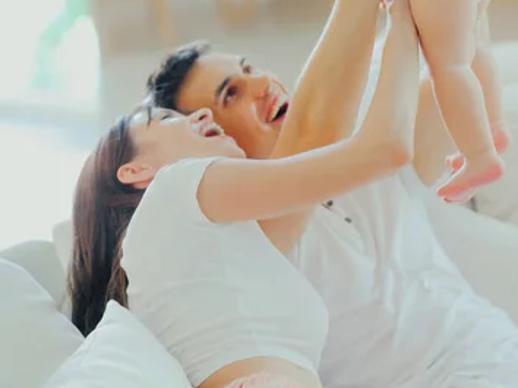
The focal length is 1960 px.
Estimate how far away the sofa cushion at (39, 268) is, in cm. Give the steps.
Edge pixels: (0, 251), (63, 309)
Physical size ≈ 15.9 cm
Size in the image = √((63 - 0)² + (309 - 251)²) = 86 px
Distance from the camera = focal length × physical size / size in the image = 1960 × 15.9 / 86 = 362.4 cm
